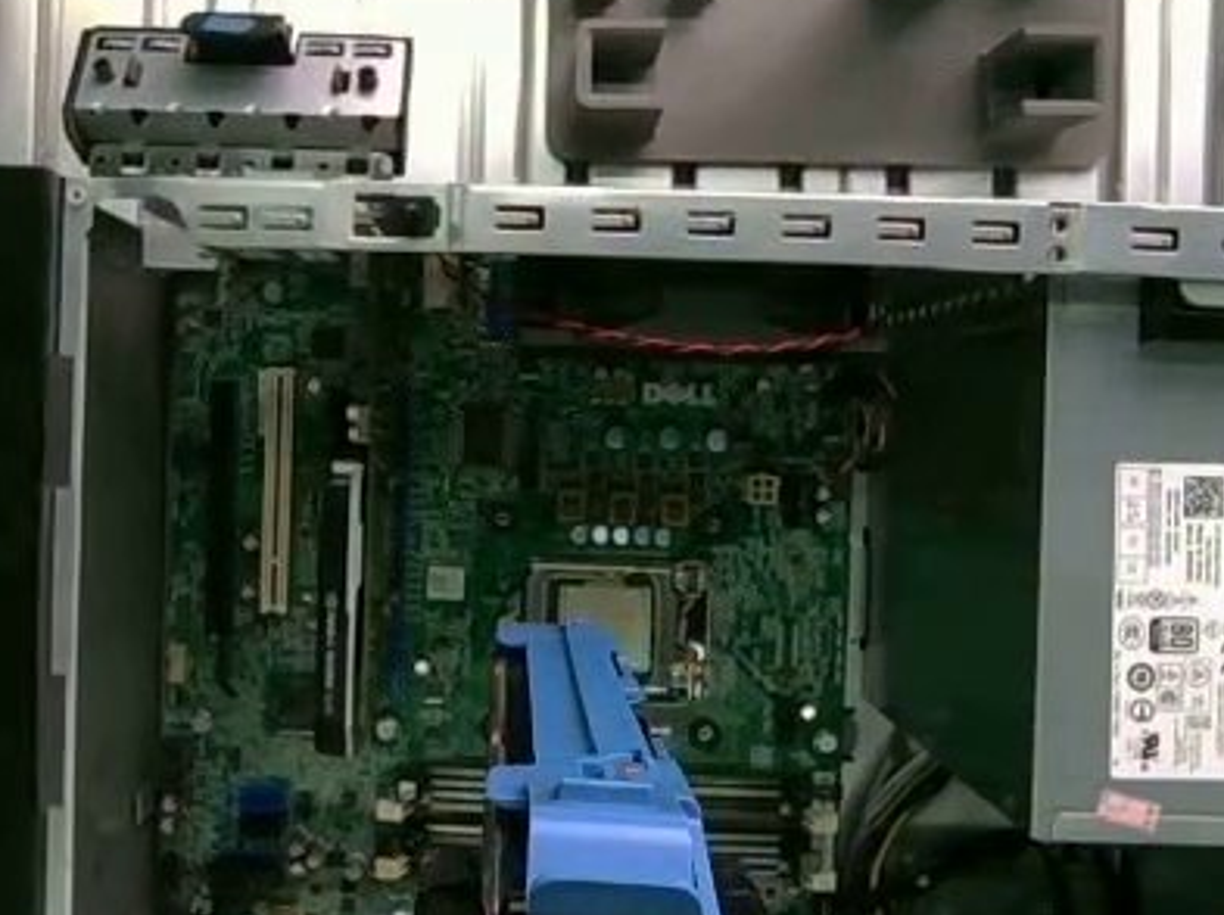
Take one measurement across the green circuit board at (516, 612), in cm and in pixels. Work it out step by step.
Real size ≈ 24.1 cm
Edge pixels: (169, 603), (844, 622)
Size in the image = √((844 - 169)² + (622 - 603)²) = 675 px
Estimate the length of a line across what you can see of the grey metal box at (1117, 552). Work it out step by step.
Real size ≈ 13.5 cm
Edge pixels: (1110, 840), (1124, 286)
Size in the image = √((1124 - 1110)² + (840 - 286)²) = 554 px
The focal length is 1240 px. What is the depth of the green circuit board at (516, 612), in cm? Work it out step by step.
Distance from the camera = focal length · real size / size in the image = 1240 · 24.1 / 675 = 44.3 cm
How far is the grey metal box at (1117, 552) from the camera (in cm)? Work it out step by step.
Distance from the camera = focal length · real size / size in the image = 1240 · 13.5 / 554 = 30.2 cm
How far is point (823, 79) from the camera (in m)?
0.45
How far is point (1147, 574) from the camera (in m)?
0.30
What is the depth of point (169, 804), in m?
0.43
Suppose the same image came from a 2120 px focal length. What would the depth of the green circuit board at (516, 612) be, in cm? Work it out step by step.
Distance from the camera = focal length · real size / size in the image = 2120 · 24.1 / 675 = 75.7 cm
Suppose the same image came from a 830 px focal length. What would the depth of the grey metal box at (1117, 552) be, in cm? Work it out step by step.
Distance from the camera = focal length · real size / size in the image = 830 · 13.5 / 554 = 20.2 cm
